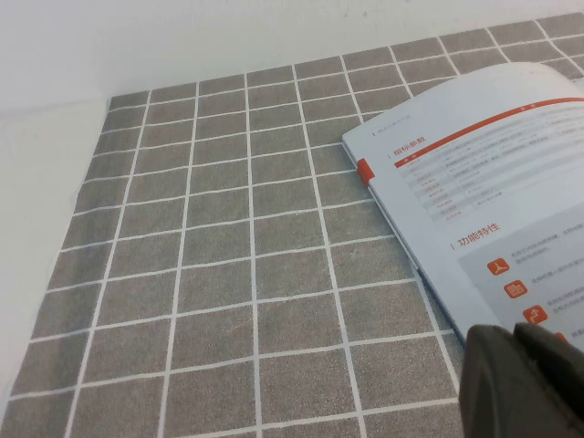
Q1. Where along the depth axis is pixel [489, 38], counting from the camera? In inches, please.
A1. 21.7 inches

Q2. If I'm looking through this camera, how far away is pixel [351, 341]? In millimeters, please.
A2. 293 millimeters

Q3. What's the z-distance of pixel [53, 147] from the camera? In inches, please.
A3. 19.5 inches

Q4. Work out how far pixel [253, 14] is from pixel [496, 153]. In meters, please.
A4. 0.284 meters

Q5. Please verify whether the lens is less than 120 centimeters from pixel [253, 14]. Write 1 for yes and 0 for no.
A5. 1

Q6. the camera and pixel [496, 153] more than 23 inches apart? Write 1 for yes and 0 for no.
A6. 0

